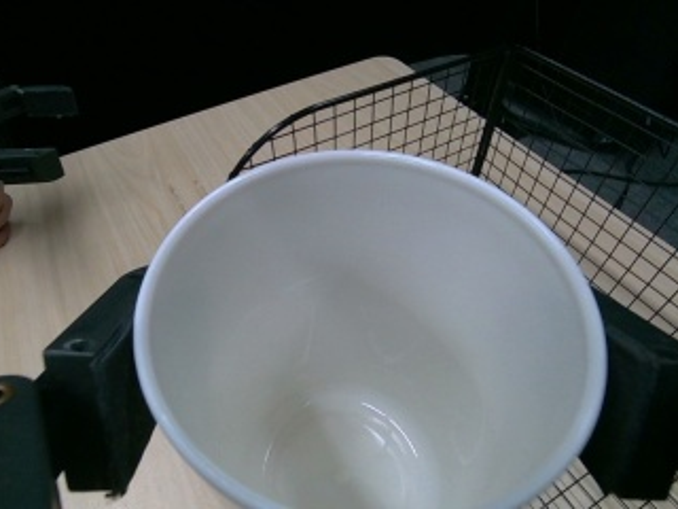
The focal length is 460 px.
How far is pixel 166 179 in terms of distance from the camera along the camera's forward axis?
1.487 ft

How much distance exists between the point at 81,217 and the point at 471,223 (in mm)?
427

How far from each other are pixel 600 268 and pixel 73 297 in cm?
41.9

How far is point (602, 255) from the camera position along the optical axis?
0.40m

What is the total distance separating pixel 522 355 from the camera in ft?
0.27

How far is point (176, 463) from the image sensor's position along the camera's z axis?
0.910 feet

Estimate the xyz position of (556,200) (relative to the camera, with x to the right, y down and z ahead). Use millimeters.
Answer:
(197, -49, 437)

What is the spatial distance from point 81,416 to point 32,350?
327mm

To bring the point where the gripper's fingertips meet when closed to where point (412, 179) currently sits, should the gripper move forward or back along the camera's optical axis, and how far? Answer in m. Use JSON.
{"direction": "back", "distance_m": 0.032}

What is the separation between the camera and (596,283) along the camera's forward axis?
0.38 meters

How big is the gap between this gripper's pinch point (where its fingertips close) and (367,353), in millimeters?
20

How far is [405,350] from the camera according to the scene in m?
0.11

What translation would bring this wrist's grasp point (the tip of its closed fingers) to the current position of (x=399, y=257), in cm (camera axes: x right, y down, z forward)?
(1.3, -0.6, -1.9)

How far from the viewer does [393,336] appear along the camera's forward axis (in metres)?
0.11

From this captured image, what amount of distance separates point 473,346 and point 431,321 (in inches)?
0.39

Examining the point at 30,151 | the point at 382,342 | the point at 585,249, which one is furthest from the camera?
the point at 585,249

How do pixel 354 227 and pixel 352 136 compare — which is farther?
pixel 352 136

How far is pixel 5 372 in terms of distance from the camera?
1.023ft

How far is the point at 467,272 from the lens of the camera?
0.09 metres

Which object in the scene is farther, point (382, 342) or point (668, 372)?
point (382, 342)

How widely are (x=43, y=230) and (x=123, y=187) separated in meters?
0.08

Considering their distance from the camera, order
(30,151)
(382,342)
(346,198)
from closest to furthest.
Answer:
(346,198)
(382,342)
(30,151)

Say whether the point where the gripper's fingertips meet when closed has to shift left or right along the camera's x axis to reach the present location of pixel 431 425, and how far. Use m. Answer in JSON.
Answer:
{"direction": "right", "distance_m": 0.023}

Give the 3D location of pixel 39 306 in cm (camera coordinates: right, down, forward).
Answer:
(-24.1, 4.2, 34.9)

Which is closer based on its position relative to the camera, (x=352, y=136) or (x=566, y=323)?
(x=566, y=323)

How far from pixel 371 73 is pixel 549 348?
57.1 centimetres

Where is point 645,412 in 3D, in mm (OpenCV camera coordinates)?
(42, 22, 67)
